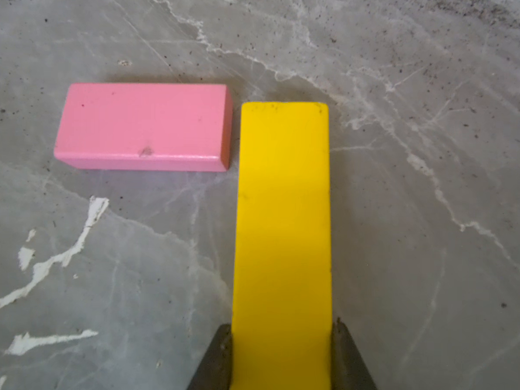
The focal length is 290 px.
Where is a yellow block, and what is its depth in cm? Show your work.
Position in the image: (280, 388)
Edge pixels: (234, 264), (330, 265)
Apparent size = √((330 − 234)² + (265 − 264)²) = 96 px
Physical size ≈ 2.9 cm
Distance from the camera = focal length × physical size ÷ apparent size = 290 × 2.9 ÷ 96 = 8.8 cm
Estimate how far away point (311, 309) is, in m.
0.085
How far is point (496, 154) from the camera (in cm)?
11.6
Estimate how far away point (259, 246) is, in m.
0.089
